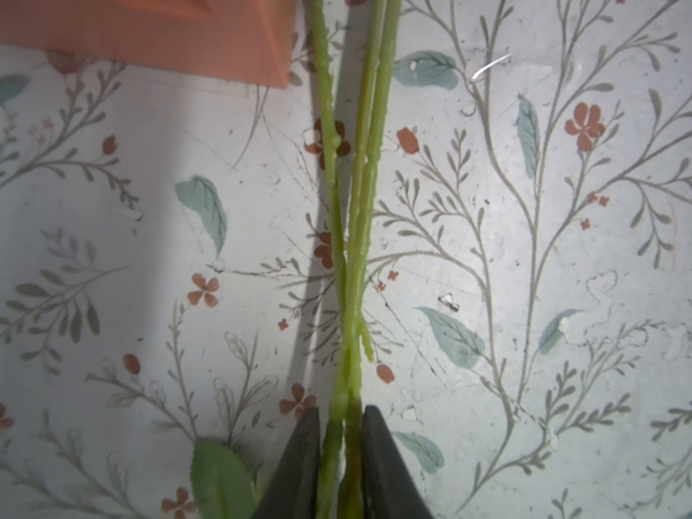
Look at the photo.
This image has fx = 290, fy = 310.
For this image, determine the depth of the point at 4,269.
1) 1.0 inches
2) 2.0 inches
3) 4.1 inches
3
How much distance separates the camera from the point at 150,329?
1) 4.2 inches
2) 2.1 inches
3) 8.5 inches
1
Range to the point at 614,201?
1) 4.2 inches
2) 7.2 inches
1
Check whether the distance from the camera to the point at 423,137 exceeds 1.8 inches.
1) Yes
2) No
1
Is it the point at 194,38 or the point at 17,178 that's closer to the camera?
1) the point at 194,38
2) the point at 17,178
1
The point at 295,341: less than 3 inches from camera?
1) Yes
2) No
2
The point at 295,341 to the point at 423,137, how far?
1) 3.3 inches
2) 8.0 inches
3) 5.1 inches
1
